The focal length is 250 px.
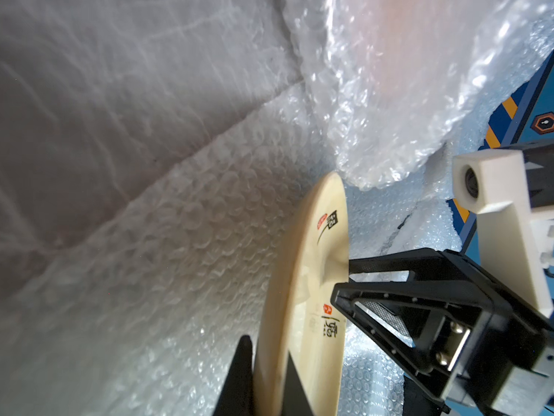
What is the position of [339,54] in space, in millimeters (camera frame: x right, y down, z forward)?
(20, -48, 84)

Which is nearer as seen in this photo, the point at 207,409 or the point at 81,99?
the point at 81,99

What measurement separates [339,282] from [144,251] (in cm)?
14.6

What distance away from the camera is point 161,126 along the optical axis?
0.243 feet

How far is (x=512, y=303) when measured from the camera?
16.1 cm

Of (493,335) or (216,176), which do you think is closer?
(216,176)

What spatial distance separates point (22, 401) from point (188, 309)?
56mm

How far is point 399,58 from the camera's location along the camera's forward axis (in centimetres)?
8.9

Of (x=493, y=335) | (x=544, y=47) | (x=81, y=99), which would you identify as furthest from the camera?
(x=544, y=47)

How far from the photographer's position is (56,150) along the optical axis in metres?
0.06

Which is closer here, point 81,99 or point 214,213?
point 81,99

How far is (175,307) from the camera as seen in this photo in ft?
0.35

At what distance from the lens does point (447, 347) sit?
154mm

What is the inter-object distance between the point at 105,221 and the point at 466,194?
0.660 feet

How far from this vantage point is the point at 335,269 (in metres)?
0.19

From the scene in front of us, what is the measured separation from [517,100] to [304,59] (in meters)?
0.78

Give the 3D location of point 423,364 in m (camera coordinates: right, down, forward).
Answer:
(0.090, 0.090, 0.160)

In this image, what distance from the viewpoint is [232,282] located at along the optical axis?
129mm

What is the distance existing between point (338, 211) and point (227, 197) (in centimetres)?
7.9

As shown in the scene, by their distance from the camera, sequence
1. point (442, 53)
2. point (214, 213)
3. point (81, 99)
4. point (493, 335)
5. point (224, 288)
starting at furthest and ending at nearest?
point (493, 335) → point (224, 288) → point (214, 213) → point (442, 53) → point (81, 99)

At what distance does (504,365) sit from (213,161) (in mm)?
179

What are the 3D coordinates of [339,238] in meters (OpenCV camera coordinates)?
(0.043, 0.020, 0.179)

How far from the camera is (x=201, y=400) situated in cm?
14.7
